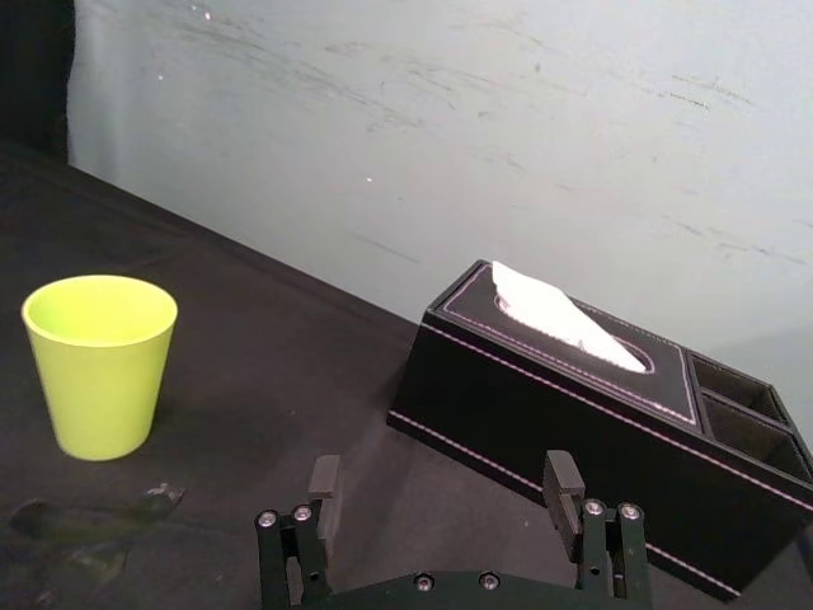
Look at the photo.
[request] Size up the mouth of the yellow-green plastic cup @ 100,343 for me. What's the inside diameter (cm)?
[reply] 6.0
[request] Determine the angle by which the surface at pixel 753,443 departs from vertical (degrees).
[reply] 2
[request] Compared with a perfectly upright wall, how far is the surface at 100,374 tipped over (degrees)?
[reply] 9
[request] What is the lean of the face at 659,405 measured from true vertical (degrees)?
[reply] 89
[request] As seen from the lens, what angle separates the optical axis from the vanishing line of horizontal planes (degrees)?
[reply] 27
